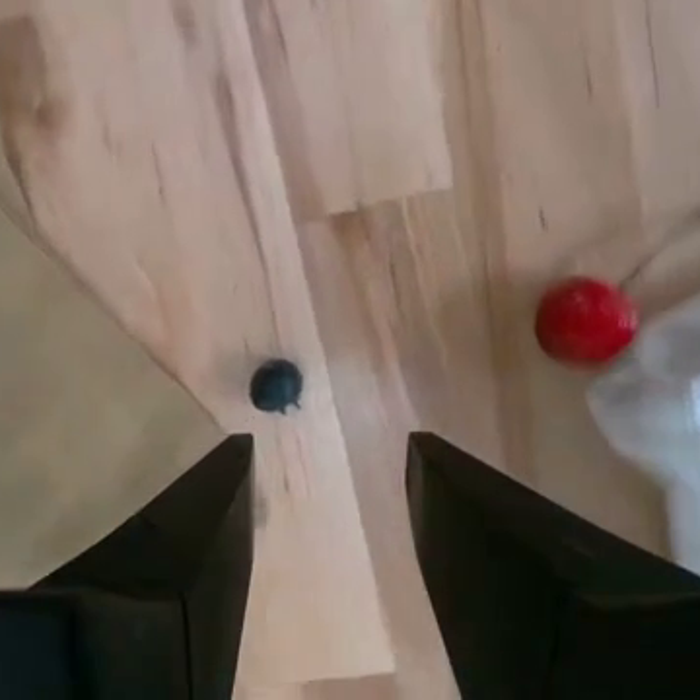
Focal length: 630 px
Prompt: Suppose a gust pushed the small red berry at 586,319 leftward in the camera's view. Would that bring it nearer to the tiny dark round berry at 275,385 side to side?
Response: yes

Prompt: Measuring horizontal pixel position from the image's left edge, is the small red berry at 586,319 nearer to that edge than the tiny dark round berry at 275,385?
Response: no

